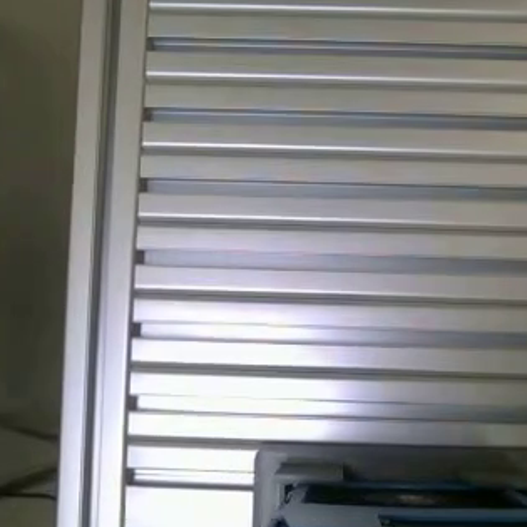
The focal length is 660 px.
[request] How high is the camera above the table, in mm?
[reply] About 356 mm
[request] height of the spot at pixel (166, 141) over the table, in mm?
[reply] About 0 mm
